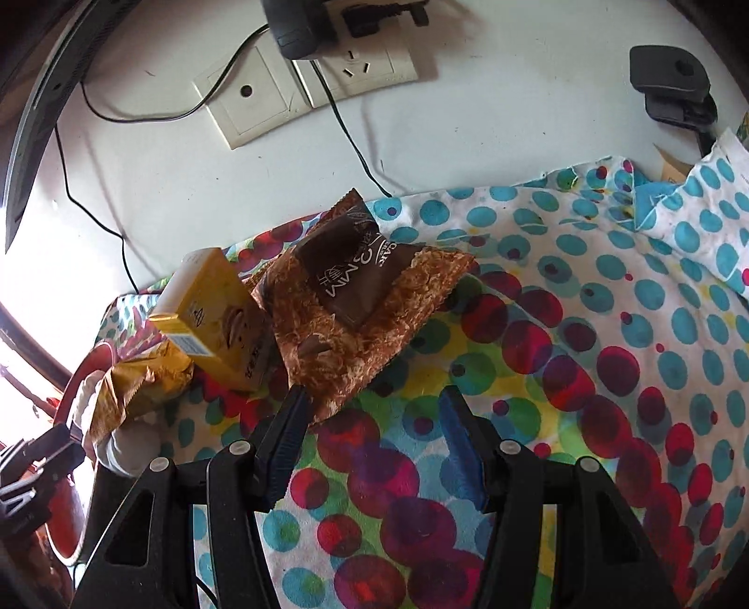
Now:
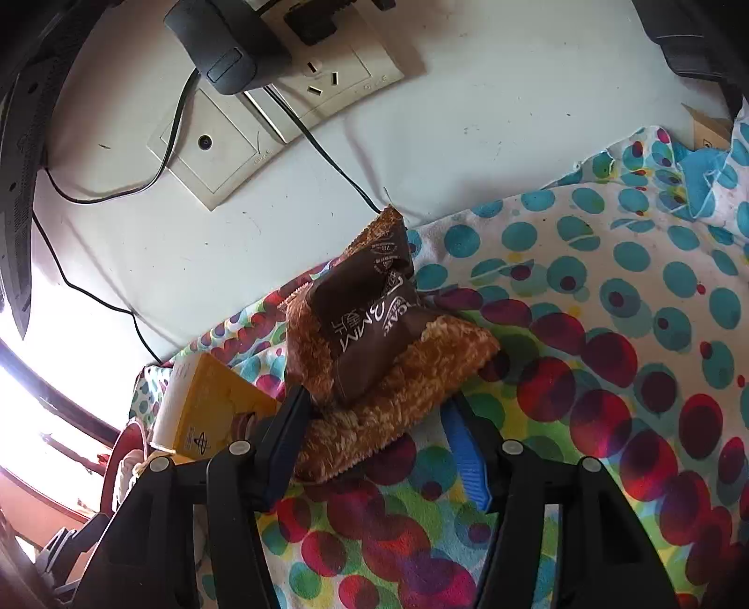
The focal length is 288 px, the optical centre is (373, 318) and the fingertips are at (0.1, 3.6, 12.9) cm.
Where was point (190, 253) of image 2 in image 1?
[199, 184]
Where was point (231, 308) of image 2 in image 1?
[220, 242]
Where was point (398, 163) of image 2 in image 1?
[396, 143]
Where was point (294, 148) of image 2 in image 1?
[318, 112]
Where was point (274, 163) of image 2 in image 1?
[298, 121]
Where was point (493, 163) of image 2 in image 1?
[473, 158]
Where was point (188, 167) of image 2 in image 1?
[225, 109]
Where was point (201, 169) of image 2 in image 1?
[235, 112]
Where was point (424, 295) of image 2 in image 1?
[401, 246]
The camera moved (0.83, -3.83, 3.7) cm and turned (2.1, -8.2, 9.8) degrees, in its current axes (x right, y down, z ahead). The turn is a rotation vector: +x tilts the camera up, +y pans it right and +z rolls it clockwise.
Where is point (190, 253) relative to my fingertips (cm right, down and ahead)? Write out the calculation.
Match in image 1: (199, 184)
Lens distortion: too large to triangulate
Estimated depth ≈ 22.7 cm
Right of the camera ≈ -17.3 cm
Down from the camera ≈ -6.1 cm
Offset = (right, down, depth) − fingertips = (-17.3, -6.1, 22.7) − (0.1, 3.6, 12.9) = (-17.4, -9.7, 9.8) cm
Between the fingers? no
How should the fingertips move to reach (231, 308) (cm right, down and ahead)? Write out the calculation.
Match in image 1: (220, 242)
Lens distortion: too large to triangulate
Estimated depth ≈ 28.2 cm
Right of the camera ≈ -15.3 cm
Down from the camera ≈ -1.1 cm
Offset = (right, down, depth) − fingertips = (-15.3, -1.1, 28.2) − (0.1, 3.6, 12.9) = (-15.4, -4.7, 15.3) cm
Between the fingers? no
